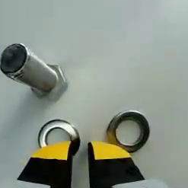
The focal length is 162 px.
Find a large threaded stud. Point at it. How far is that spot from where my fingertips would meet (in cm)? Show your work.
Where the fingertips would meet: pixel (75, 133), depth ≈ 12.4 cm
Large threaded stud: pixel (28, 70), depth ≈ 7.9 cm
Forward = object depth - fingertip depth = 7.9 - 12.4 = -4.5 cm
Right of the fingertips ≈ -2.3 cm
Down from the fingertips ≈ -5.1 cm
Total distance = √(forward² + right² + down²) = √((-4.5)² + (-2.3)² + (-5.1)²) = 7.2 cm
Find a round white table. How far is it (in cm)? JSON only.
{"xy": [128, 36], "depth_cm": 14.1}
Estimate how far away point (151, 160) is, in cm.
11.0
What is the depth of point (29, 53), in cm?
7.8
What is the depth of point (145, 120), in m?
0.120
